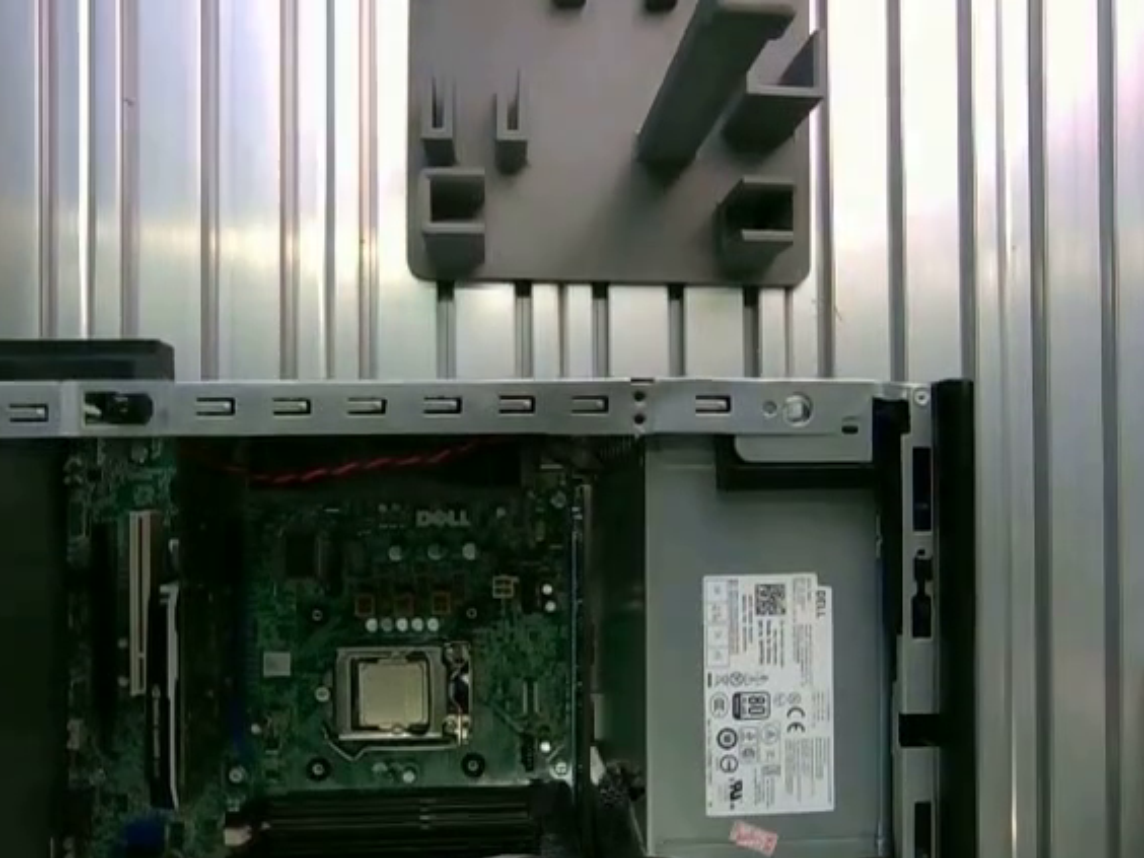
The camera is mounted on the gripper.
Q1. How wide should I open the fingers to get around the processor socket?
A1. Measured across, the processor socket comes to 51 millimeters.

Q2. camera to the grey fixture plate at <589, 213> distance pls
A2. The grey fixture plate at <589, 213> sits 407 millimeters from the camera.

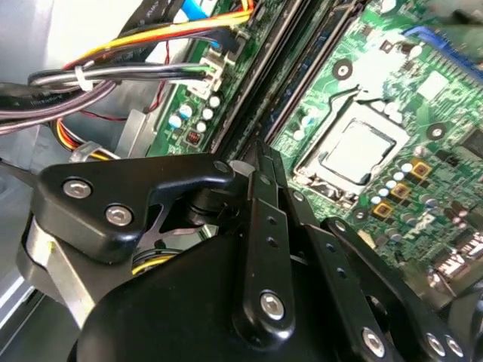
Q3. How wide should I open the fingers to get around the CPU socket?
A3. Measured across, the CPU socket comes to 65 millimeters.

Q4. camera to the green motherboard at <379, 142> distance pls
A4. The green motherboard at <379, 142> sits 188 millimeters from the camera.

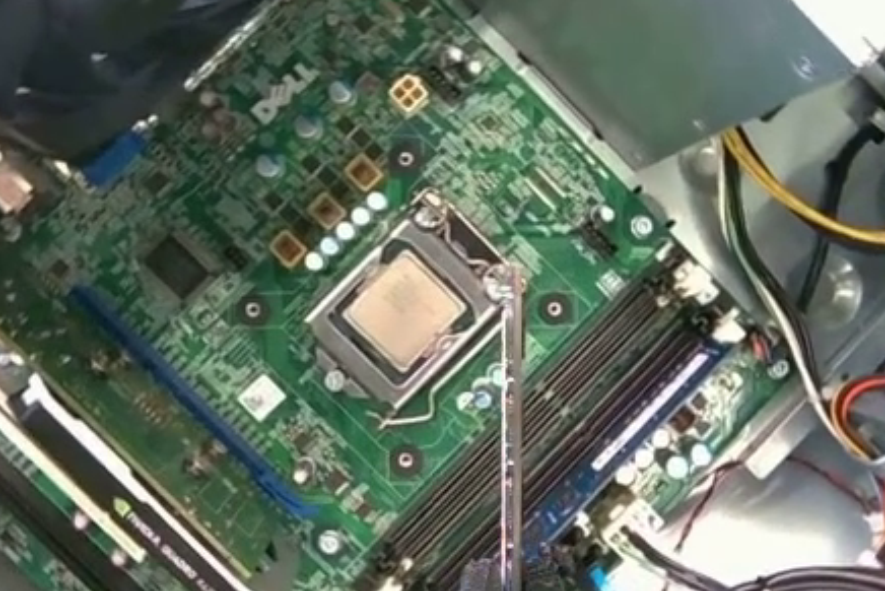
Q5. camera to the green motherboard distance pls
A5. The green motherboard sits 281 millimeters from the camera.

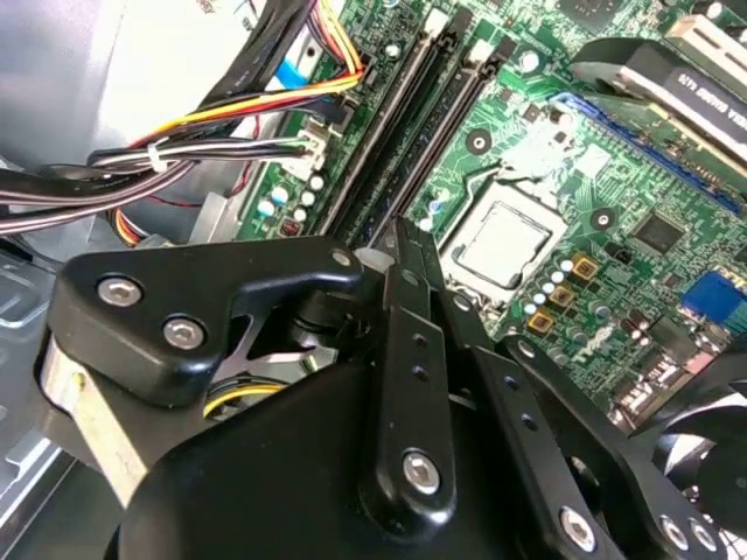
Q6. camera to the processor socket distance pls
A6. The processor socket sits 226 millimeters from the camera.

